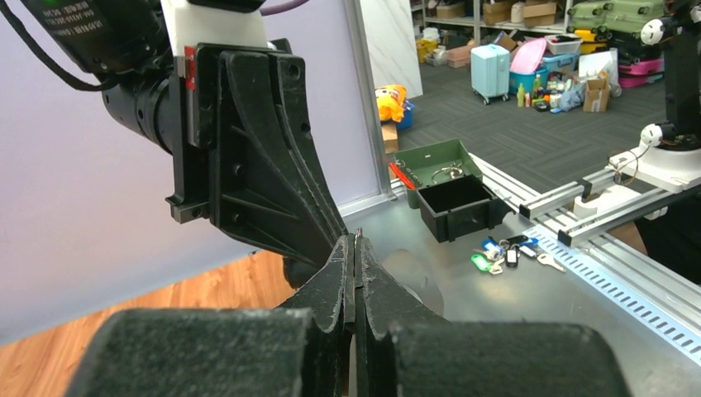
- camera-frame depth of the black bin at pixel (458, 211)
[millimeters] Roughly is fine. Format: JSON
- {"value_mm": 714}
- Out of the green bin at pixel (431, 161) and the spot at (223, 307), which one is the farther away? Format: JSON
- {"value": "green bin at pixel (431, 161)"}
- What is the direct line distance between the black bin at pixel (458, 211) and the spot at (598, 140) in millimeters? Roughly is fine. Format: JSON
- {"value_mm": 2479}
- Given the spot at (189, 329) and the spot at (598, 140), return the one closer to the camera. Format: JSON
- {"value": "spot at (189, 329)"}
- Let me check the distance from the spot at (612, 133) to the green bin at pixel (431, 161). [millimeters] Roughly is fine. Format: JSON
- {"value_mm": 2360}
